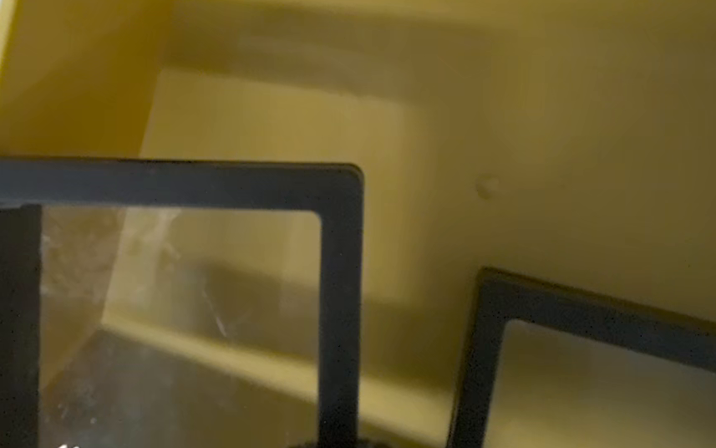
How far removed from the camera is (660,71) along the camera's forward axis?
13.1cm

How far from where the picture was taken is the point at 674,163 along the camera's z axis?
0.132m

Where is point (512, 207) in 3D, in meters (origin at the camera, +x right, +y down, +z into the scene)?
(0.037, -0.004, 0.138)

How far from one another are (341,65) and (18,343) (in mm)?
91

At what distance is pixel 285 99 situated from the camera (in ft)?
0.478

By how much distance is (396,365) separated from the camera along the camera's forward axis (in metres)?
0.144

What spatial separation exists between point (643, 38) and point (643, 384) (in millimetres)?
74

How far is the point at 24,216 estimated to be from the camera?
0.098 meters

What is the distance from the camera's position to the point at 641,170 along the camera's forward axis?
133 mm

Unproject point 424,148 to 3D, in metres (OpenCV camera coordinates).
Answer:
(0.016, -0.018, 0.140)

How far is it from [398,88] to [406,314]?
0.053 meters

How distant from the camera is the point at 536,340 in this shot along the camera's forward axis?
0.450 feet

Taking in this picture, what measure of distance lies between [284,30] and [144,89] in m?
0.040

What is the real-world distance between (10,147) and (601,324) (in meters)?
0.123

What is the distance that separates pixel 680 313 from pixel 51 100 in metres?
0.140

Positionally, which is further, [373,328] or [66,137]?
[373,328]

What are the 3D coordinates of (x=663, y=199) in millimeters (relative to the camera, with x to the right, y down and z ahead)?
(70, -6, 132)

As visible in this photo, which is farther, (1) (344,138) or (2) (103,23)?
(1) (344,138)

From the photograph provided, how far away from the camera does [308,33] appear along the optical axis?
5.65 inches

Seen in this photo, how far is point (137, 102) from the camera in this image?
14.4 centimetres

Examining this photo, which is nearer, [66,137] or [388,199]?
[66,137]
